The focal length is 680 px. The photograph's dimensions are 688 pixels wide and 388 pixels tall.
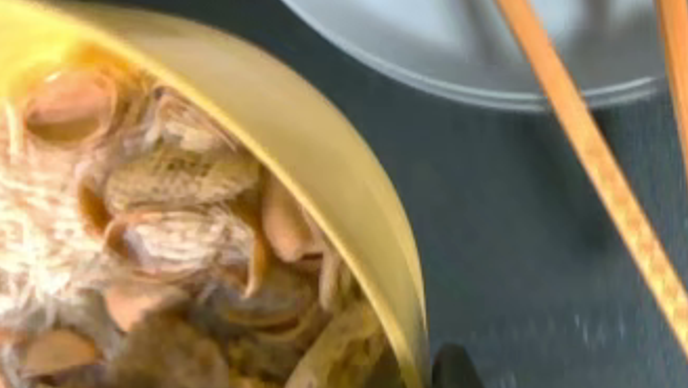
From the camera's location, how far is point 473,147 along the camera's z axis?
0.198 m

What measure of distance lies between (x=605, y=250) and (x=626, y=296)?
0.017m

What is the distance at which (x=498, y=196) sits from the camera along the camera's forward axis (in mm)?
202

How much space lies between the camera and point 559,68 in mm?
165

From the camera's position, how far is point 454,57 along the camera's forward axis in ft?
0.596

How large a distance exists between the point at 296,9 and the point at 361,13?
0.057 ft

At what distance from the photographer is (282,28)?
196 millimetres

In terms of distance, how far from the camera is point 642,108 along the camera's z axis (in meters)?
0.182

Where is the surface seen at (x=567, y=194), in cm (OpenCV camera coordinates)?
(6.7, 0.0, 19.7)

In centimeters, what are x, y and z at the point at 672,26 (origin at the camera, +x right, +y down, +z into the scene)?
(8.2, -4.2, 15.9)

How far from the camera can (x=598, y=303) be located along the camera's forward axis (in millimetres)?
208

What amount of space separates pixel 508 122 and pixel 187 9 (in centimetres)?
9.8

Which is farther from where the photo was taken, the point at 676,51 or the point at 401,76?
the point at 401,76

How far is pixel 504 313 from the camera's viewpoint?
0.217 meters

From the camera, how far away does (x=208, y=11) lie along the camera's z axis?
0.199 m

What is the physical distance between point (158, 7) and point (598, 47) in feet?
0.414

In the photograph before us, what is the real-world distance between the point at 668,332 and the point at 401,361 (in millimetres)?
155

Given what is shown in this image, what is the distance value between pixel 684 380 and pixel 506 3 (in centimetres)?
13.5

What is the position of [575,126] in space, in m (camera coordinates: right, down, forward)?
(0.059, -0.017, 0.166)
